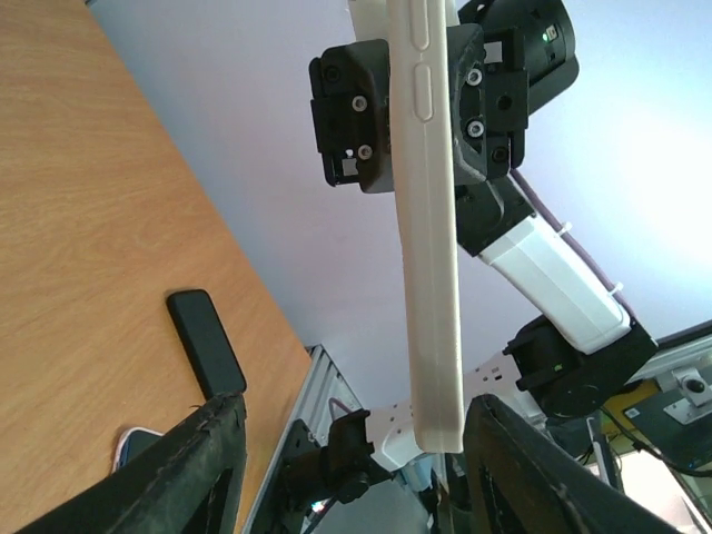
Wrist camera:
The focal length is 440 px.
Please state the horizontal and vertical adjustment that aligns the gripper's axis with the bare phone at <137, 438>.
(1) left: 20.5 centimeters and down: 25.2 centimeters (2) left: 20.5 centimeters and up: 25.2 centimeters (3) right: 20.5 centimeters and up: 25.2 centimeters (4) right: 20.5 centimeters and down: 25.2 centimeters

1

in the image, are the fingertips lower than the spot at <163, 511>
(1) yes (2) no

2

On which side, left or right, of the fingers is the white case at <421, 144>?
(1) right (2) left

1

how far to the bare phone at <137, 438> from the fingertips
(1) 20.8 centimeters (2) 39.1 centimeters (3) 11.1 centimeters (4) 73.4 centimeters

2

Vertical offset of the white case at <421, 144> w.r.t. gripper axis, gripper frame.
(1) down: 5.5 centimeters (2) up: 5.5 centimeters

2

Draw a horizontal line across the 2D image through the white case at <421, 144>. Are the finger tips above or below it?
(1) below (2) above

1

